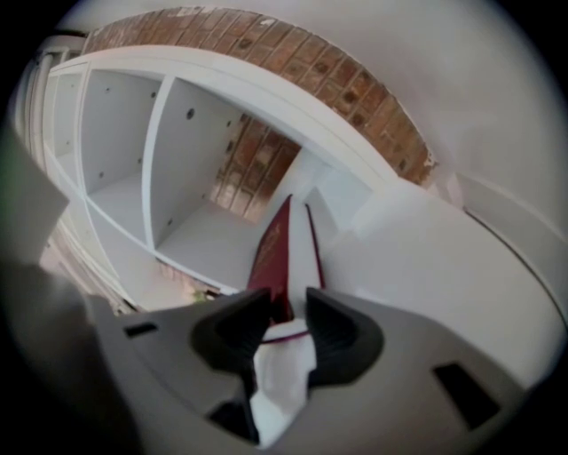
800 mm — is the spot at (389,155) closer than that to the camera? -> yes
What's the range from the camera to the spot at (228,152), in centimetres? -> About 36.0 cm from the camera.
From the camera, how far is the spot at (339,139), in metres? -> Close to 0.095 m.
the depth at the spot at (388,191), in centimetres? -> It's roughly 11.5 cm from the lens.
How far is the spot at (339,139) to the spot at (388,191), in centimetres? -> approx 7.3 cm
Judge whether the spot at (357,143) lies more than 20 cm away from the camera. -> no
